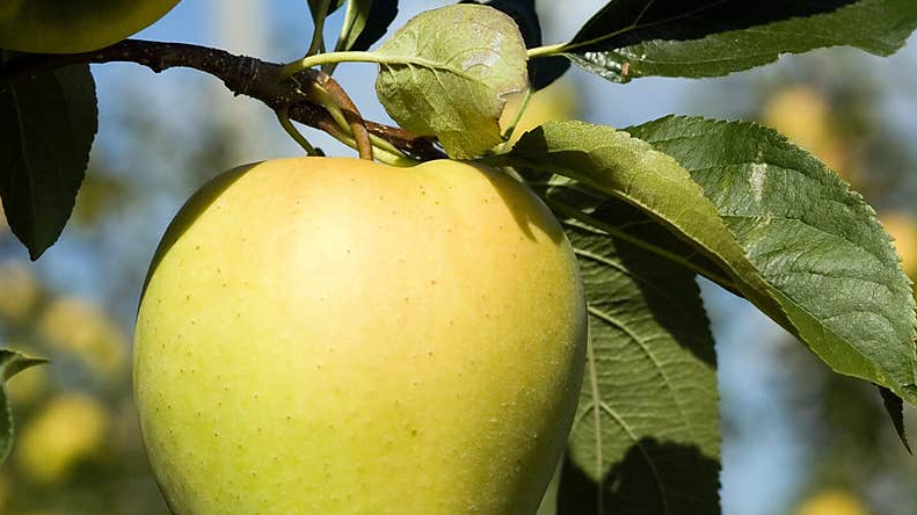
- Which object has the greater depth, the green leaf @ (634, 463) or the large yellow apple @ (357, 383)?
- the green leaf
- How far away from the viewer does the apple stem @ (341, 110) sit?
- around 354mm
